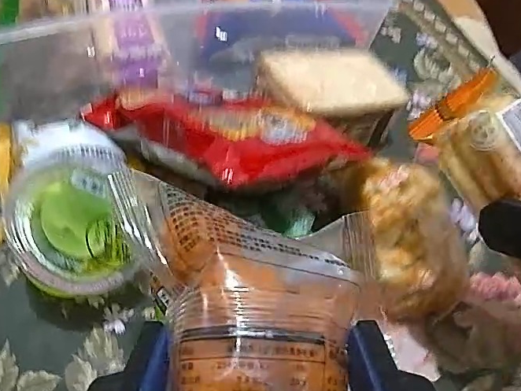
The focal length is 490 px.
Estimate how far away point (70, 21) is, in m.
0.192
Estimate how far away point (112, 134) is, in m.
0.208
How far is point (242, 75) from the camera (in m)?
0.269
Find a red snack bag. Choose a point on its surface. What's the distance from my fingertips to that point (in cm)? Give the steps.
Where the fingertips would meet: at (262, 337), depth ≈ 13.1 cm
Red snack bag: at (229, 144), depth ≈ 17.5 cm
Forward = object depth − fingertip depth = 17.5 − 13.1 = 4.4 cm
Right of the fingertips ≈ -1.2 cm
Down from the fingertips ≈ -5.9 cm
Total distance = √(forward² + right² + down²) = √(4.4² + (-1.2)² + (-5.9)²) = 7.5 cm
